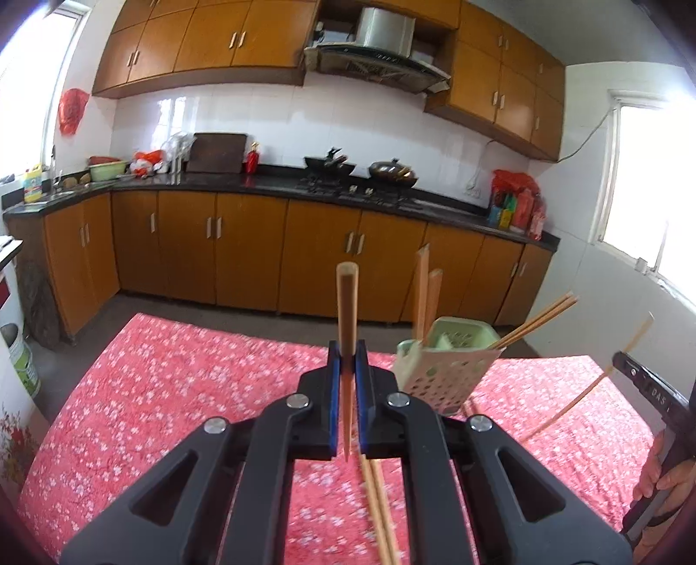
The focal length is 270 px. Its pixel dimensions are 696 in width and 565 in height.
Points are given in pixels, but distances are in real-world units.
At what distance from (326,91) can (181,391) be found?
6.453 ft

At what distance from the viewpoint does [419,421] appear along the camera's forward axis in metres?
0.068

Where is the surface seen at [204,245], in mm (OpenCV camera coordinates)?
(-806, -218, 1347)

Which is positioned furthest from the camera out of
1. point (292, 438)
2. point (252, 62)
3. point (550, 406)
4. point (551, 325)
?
point (551, 325)

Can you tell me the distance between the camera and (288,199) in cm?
131.1

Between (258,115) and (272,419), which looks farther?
(258,115)

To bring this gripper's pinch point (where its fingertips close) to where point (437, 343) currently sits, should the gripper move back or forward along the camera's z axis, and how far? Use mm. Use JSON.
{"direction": "forward", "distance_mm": 229}

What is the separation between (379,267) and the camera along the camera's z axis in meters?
1.548

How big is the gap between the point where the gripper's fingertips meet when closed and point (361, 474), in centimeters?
24.2

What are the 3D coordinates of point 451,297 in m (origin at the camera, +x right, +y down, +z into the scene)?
(0.705, 0.091, 1.710)

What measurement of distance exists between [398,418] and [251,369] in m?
0.373

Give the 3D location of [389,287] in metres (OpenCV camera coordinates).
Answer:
(0.257, 0.019, 1.616)

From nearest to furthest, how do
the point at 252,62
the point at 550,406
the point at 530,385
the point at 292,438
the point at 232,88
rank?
the point at 292,438 → the point at 550,406 → the point at 530,385 → the point at 252,62 → the point at 232,88

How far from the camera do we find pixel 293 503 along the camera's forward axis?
0.216 metres

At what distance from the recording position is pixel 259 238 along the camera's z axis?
138.1 cm

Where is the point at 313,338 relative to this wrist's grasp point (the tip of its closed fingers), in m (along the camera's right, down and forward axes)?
(-0.193, 0.282, 1.388)

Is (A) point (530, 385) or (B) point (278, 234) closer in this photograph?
(A) point (530, 385)

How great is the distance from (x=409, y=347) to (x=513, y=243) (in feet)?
5.491

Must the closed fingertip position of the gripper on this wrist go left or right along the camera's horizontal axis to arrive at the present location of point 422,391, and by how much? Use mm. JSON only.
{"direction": "right", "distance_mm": 101}

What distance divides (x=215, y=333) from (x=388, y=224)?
117.4 centimetres

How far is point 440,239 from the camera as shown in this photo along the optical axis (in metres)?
1.514

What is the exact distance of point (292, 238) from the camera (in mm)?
1406

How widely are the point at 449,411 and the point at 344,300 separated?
0.373 meters

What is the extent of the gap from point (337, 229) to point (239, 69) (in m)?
1.217

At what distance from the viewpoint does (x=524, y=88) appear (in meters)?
1.261

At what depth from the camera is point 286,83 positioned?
144.8cm

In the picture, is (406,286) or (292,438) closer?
(292,438)
